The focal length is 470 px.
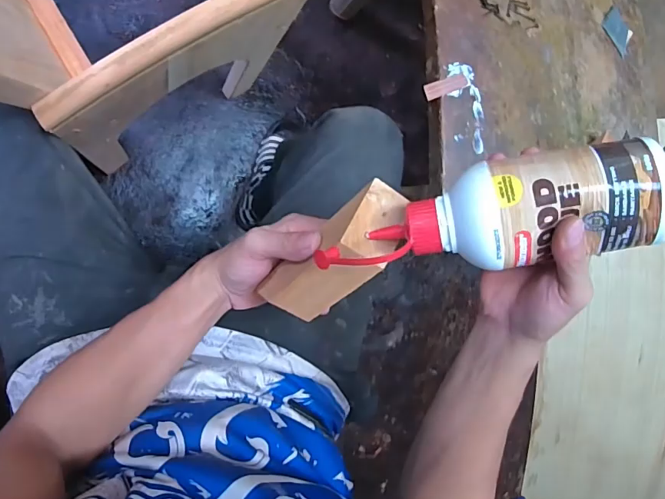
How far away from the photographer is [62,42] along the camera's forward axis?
0.53 meters

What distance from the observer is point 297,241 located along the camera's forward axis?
0.34 metres

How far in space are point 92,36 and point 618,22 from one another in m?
1.18

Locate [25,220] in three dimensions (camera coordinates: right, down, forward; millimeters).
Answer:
(-318, -30, 417)

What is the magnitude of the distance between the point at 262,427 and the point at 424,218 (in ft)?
0.80

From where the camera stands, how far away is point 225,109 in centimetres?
103.4

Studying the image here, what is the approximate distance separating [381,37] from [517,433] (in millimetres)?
1306

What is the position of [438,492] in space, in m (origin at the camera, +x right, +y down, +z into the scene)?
(0.100, 0.213, 0.373)

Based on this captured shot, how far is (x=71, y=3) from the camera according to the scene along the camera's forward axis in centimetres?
92.8

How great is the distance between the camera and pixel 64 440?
0.32 metres

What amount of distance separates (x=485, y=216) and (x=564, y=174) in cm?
5.6

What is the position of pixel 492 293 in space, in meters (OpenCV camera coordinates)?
(0.119, 0.032, 0.335)

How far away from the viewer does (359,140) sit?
54.6 centimetres

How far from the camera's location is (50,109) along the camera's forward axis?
15.96 inches

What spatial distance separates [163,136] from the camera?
99.4cm

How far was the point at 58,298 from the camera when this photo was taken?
0.42 m

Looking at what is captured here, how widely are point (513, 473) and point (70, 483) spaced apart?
5.069ft
